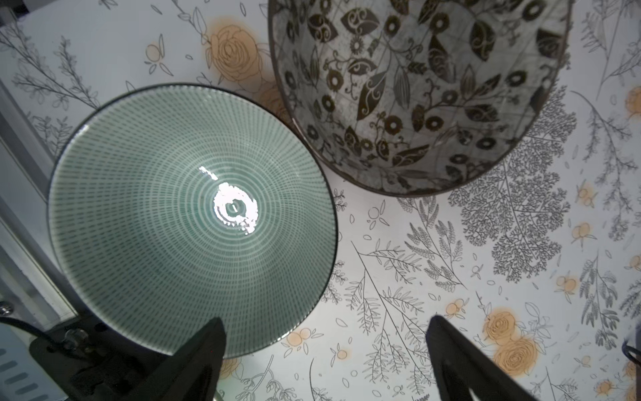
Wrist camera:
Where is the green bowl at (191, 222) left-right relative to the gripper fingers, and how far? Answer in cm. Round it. Left 8 centimeters
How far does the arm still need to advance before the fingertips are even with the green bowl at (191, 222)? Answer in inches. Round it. 2 inches
